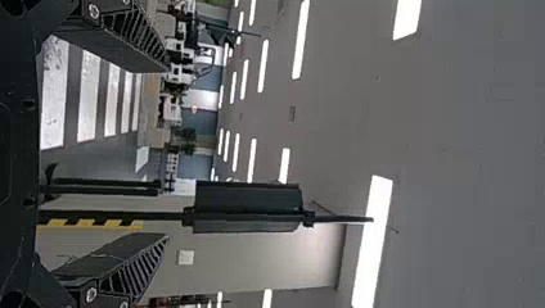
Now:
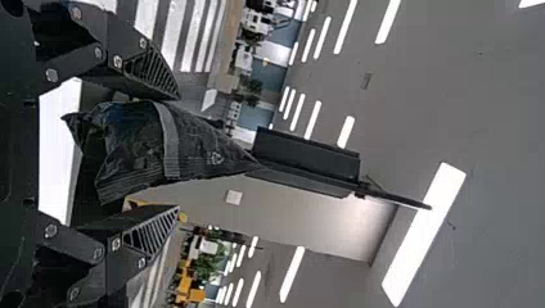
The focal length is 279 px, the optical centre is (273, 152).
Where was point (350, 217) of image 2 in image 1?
[306, 247]
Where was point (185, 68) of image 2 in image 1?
[110, 132]
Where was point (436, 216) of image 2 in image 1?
[380, 225]
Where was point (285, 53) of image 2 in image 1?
[213, 97]
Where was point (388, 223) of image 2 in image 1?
[342, 243]
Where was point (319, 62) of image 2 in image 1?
[246, 102]
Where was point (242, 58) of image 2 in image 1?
[169, 110]
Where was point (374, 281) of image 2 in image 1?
[343, 302]
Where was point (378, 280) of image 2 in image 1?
[347, 301]
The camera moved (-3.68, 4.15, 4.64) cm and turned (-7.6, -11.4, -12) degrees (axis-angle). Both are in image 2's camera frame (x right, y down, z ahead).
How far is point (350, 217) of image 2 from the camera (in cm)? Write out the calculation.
In image 1: (306, 247)
Lens distortion: small
Corrected for the turn = (306, 247) rotated by (7.6, 11.4, 12) degrees = (345, 221)
Shift in x = 345 - 350 = -5 px, too small to triangulate
Estimated depth ≈ 261.2 cm
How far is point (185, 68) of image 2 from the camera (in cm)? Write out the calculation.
In image 1: (110, 132)
Lens distortion: small
Corrected for the turn = (110, 132) rotated by (7.6, 11.4, 12) degrees = (185, 72)
Shift in y = 72 - 68 = 4 px, too small to triangulate
Estimated depth ≈ 402.3 cm
